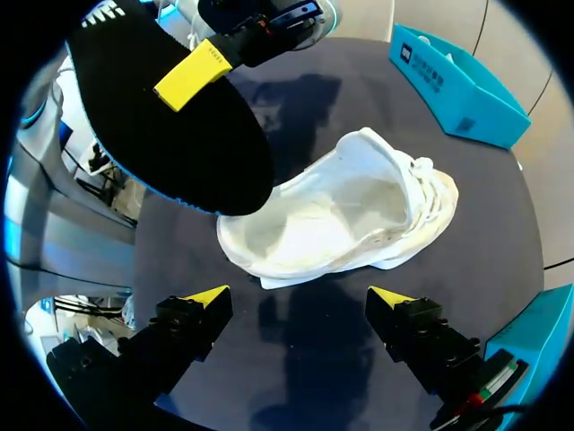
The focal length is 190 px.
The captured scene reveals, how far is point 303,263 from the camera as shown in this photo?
0.150 metres

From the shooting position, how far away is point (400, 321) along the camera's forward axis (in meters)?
0.066

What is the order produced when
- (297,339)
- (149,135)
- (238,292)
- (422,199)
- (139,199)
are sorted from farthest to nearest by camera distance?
(139,199) → (238,292) → (297,339) → (422,199) → (149,135)

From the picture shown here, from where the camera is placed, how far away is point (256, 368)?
190 millimetres

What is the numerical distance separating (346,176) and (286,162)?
0.505ft

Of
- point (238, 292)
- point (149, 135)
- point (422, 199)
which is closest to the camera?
point (149, 135)

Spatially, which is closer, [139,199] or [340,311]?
[340,311]

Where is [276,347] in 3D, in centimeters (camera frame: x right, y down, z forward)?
(-2.9, 16.0, 19.8)

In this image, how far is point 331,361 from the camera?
0.610 ft

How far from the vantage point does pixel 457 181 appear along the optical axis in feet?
0.784

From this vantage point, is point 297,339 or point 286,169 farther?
point 286,169

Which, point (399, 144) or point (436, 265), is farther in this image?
point (399, 144)

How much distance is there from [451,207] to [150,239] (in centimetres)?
46.9

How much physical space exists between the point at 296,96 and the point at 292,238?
1.058ft

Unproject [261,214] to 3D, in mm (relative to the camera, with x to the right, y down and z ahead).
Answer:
(-32, -6, 155)

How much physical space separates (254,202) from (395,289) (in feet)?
0.655

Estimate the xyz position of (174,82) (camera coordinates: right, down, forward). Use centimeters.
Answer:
(-6.4, -7.1, 6.1)

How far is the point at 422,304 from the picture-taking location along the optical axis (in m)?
0.068

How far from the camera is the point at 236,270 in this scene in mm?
235

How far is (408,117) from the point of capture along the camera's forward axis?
291mm

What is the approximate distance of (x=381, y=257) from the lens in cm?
17.3

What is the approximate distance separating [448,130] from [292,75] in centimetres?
38.1

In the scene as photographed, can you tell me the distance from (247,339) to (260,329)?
0.026 meters
